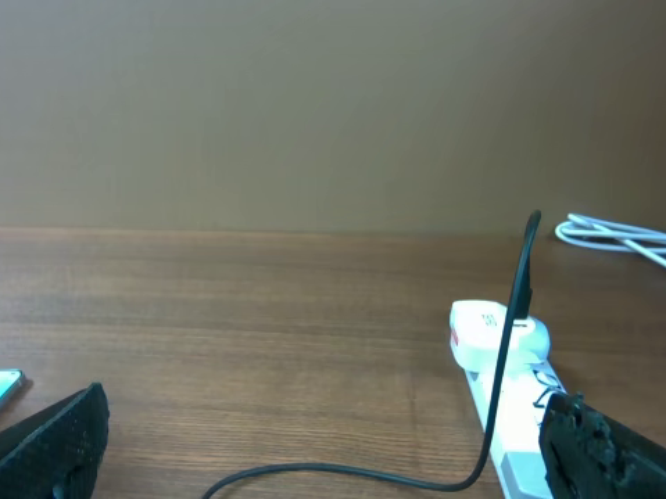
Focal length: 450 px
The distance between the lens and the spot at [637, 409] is fourteen inches.
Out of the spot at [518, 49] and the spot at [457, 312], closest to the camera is the spot at [457, 312].
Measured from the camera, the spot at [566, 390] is fourteen inches away.
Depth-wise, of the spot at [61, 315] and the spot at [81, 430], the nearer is the spot at [81, 430].
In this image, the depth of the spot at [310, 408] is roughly thirteen inches.
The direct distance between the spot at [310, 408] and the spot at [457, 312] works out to six inches.
